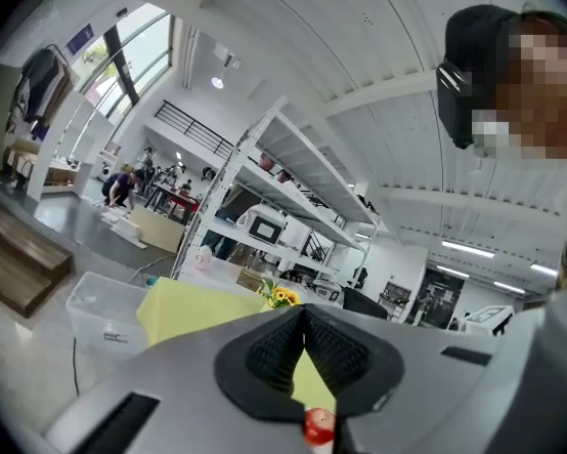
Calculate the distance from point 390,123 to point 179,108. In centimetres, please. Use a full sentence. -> The vector from point 390,123 to point 179,108 has a length of 689.3 centimetres.
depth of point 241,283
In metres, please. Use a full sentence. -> The depth of point 241,283 is 1.125 metres.
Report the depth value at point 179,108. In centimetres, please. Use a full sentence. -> From the viewpoint of this photo, point 179,108 is 450.4 centimetres away.
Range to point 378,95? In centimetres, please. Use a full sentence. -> Point 378,95 sits 107.6 centimetres from the camera.
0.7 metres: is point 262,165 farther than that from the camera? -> yes
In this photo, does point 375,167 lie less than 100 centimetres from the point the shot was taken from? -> no
